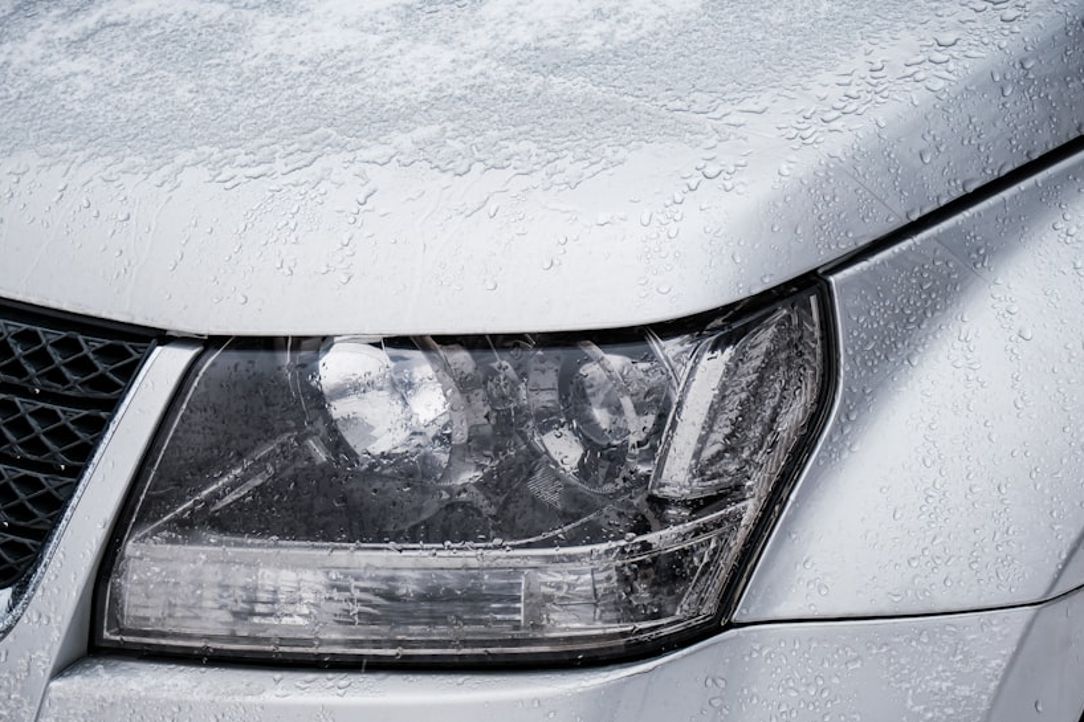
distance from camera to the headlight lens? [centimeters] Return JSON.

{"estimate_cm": 118.8}

